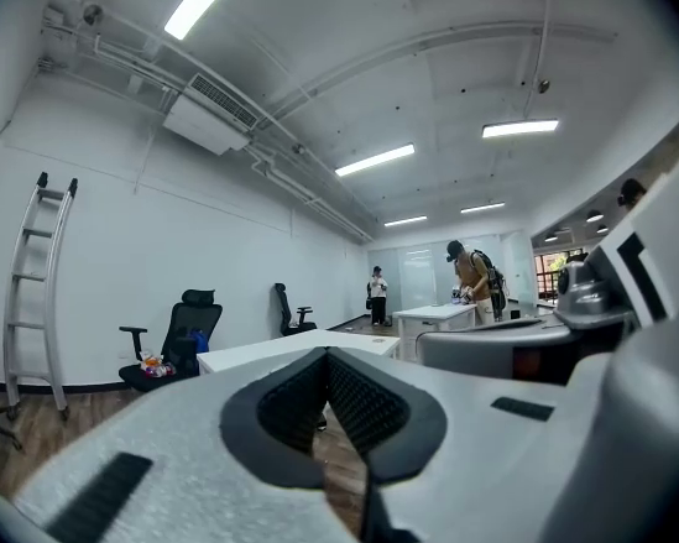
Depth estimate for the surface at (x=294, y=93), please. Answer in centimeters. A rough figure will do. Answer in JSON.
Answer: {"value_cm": 169}
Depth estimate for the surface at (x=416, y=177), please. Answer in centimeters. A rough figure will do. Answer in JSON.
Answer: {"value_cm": 429}
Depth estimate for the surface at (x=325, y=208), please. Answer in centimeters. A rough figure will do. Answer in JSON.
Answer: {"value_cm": 388}
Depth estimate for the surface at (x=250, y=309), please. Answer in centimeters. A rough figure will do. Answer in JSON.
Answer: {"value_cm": 256}
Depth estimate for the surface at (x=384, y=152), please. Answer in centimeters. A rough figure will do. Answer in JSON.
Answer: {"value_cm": 231}
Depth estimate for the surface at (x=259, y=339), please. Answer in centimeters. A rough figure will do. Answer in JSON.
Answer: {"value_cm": 263}
